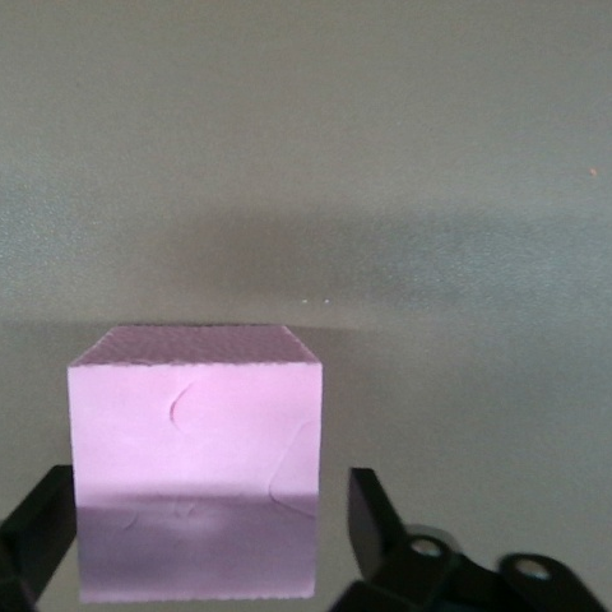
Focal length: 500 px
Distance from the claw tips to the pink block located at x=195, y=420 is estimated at 58 mm.
